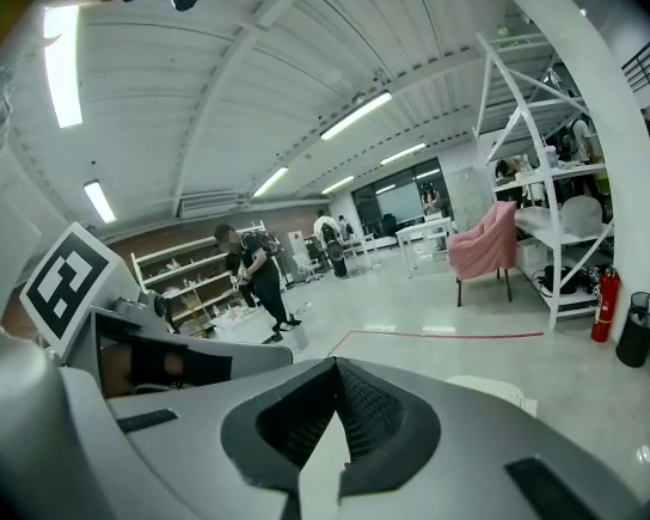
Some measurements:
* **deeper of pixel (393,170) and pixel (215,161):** pixel (393,170)
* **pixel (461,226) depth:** 4.12 m
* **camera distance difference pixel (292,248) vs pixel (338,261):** 1.09 m
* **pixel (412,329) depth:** 1.37 m
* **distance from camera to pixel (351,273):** 4.14 m
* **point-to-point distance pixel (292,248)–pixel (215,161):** 2.81 m
